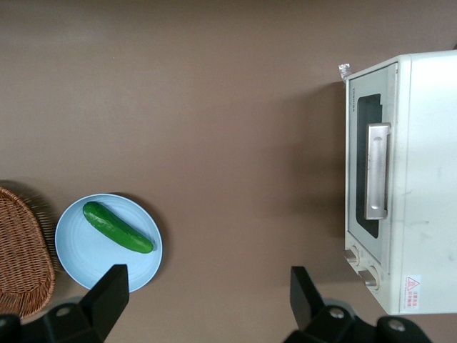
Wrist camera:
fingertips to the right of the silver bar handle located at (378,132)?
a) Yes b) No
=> b) No
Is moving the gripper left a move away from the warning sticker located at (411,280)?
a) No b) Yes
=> b) Yes
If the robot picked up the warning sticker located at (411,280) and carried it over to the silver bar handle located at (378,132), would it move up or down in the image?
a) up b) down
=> a) up
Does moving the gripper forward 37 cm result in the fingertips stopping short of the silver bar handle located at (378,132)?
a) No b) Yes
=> a) No
